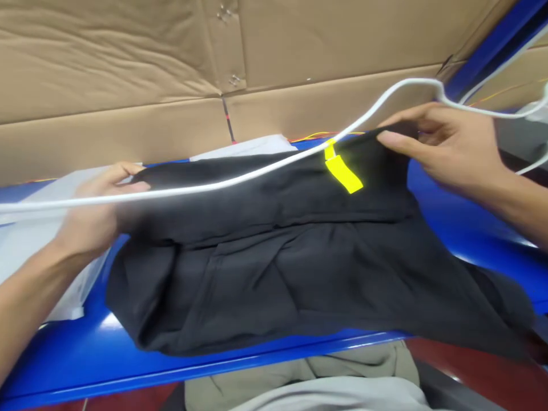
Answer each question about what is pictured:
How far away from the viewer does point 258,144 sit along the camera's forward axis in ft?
1.093

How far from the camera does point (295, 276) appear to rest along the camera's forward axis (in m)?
0.176

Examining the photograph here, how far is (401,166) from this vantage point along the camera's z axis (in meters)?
0.242

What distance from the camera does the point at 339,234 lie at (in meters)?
0.217

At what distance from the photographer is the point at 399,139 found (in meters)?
0.207

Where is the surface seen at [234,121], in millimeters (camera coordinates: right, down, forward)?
(-74, -202, 318)

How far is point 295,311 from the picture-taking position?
0.149m

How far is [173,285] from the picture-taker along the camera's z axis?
157 millimetres

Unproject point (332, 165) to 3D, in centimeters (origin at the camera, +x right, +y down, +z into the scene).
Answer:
(4.0, -3.9, 13.8)

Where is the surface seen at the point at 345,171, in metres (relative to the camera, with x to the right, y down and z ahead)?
(0.050, -0.033, 0.140)

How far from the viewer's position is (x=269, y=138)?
0.342 m

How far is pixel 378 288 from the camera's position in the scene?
0.585 feet

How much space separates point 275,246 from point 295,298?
6.3 centimetres
